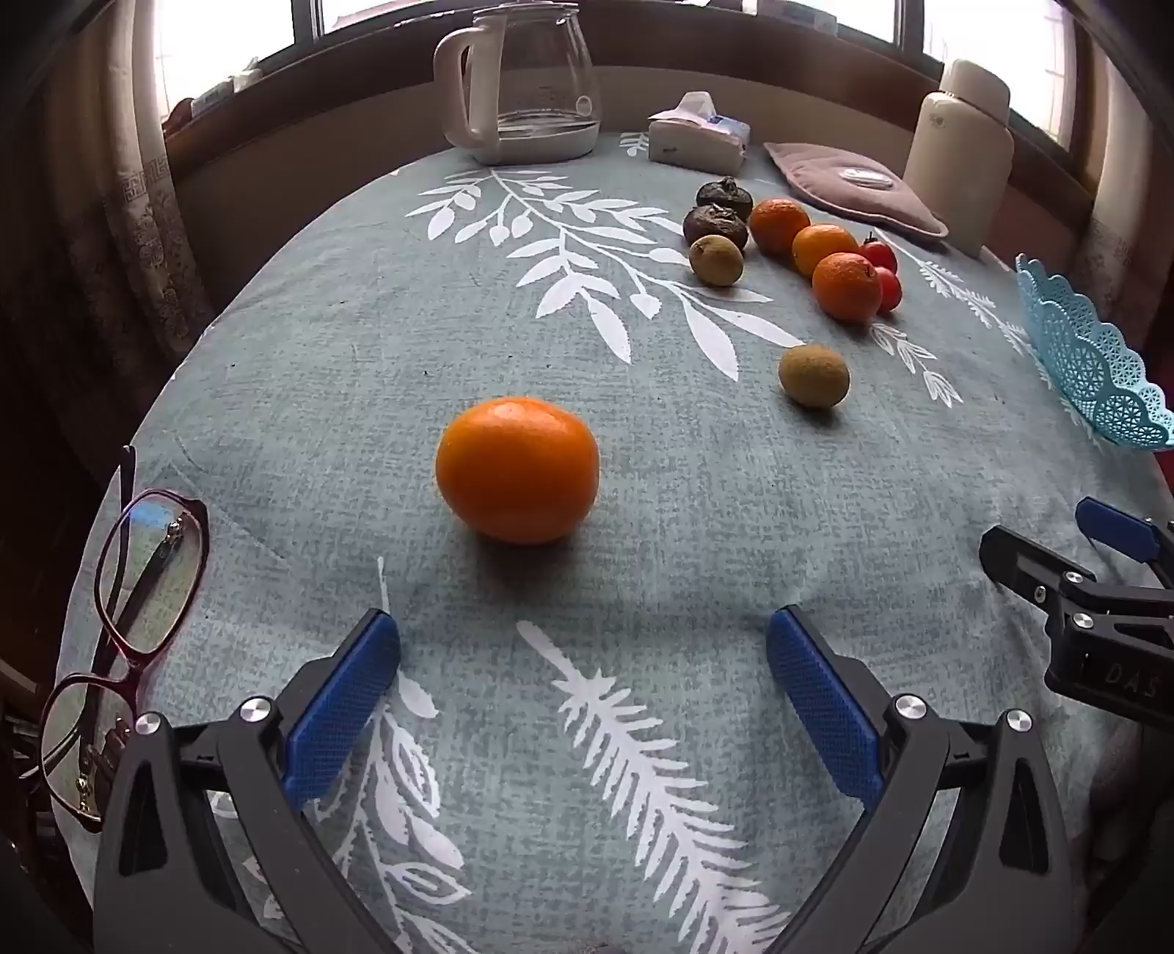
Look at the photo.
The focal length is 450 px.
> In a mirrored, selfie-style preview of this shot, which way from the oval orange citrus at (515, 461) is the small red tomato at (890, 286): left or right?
Left
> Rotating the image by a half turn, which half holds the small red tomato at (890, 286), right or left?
Left
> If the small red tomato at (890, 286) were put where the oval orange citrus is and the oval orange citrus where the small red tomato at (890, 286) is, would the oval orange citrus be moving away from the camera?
Yes
